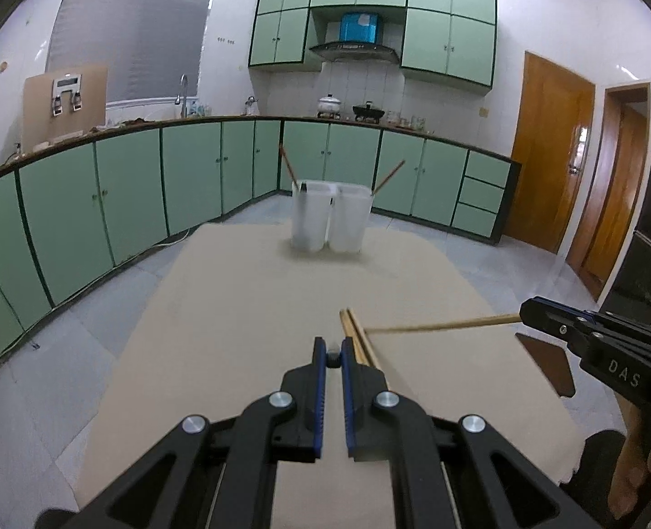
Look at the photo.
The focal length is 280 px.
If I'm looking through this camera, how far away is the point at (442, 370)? Around 30.7 cm
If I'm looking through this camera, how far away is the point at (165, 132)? Around 129.1 cm
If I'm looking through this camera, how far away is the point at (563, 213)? Around 213.5 cm
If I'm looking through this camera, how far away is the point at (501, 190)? Around 192.3 cm
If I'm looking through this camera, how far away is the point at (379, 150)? Around 219.8 cm
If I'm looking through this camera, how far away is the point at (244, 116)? Around 189.5 cm
